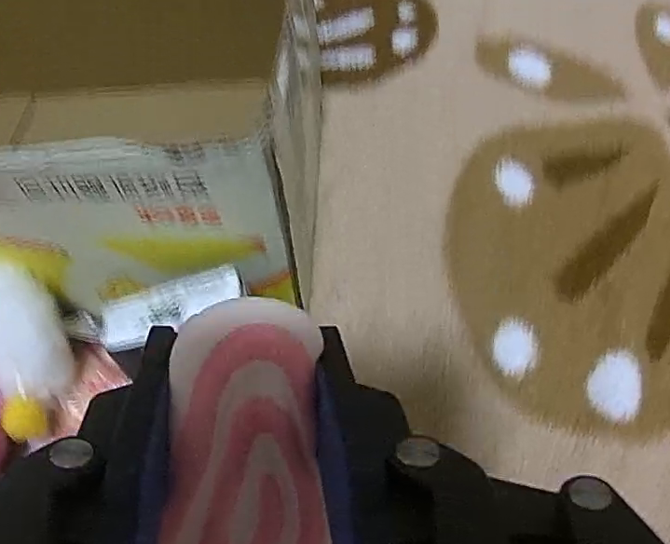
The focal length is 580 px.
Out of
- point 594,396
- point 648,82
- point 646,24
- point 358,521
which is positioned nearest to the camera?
point 358,521

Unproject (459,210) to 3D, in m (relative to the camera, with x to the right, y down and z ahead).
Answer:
(0.056, -0.026, 0.251)

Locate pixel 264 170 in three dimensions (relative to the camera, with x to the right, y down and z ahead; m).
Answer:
(-0.017, -0.025, 0.140)

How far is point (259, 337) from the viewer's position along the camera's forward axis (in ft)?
0.366

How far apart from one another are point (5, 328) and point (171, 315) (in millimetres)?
65

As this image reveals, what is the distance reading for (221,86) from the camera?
293mm

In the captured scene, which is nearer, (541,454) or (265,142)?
(265,142)

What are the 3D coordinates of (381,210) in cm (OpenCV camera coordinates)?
(2.1, -2.7, 25.3)

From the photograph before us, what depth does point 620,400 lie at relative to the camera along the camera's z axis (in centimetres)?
20.5

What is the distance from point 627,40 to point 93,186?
12.69 inches

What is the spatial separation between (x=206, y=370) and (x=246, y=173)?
2.16 inches

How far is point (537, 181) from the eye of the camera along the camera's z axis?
0.840 feet

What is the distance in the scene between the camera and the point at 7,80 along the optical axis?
0.287m

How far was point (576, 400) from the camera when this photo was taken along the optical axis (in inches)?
8.17

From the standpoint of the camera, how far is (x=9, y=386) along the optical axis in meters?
0.171

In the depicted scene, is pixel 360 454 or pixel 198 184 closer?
pixel 360 454

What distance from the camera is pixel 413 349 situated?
222mm

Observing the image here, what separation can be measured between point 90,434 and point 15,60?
10.97 inches

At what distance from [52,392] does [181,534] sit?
105mm

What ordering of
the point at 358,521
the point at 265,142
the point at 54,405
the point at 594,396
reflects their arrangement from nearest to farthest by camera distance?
the point at 358,521, the point at 265,142, the point at 54,405, the point at 594,396

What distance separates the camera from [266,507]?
0.106 m

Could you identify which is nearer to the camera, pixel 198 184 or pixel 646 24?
pixel 198 184

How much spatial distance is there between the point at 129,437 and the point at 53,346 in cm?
11.7
